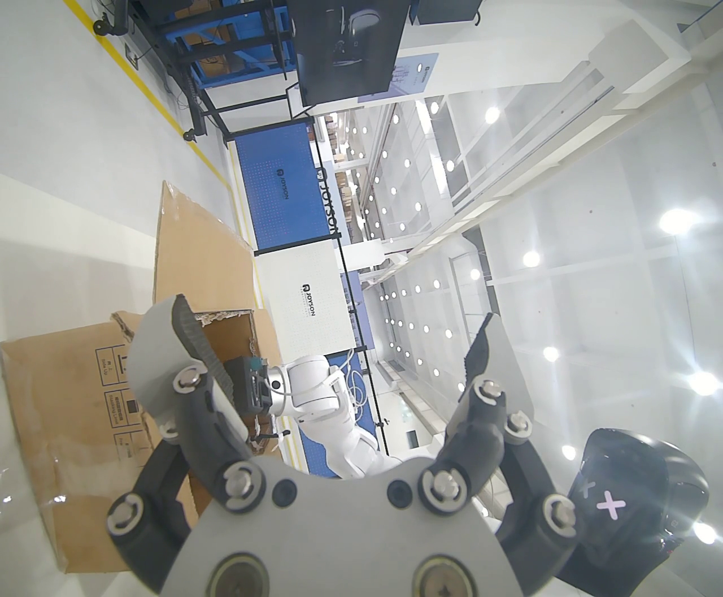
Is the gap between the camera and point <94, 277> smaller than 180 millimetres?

No.

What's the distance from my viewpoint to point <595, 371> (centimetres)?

Around 401.8 centimetres.

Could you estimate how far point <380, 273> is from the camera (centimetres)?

Around 697.5 centimetres.

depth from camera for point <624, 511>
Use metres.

Around 0.355 metres.

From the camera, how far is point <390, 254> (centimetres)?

Around 662.6 centimetres.

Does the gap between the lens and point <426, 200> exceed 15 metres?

No.

